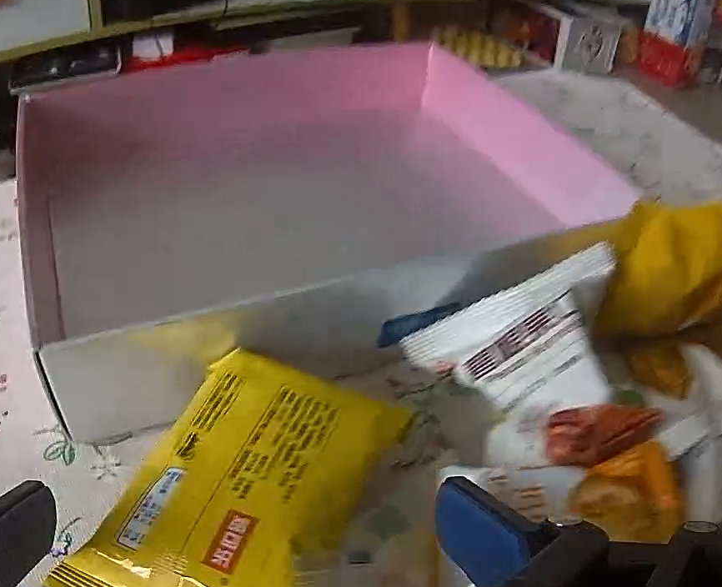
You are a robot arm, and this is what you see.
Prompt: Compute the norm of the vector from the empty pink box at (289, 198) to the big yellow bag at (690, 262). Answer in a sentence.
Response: They're about 18.4 centimeters apart.

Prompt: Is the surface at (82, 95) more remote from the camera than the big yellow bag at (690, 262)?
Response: yep

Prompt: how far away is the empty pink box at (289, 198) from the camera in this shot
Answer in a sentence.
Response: The depth is 29.8 centimeters.

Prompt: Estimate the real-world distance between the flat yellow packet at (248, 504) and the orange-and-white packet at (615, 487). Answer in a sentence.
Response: It comes to 9.6 centimeters.

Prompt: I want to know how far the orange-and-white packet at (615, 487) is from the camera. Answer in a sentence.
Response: Its depth is about 15.1 centimeters.

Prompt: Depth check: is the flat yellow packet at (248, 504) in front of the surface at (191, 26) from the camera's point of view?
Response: yep

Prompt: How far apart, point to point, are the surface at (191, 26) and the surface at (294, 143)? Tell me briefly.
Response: roughly 77.7 centimeters

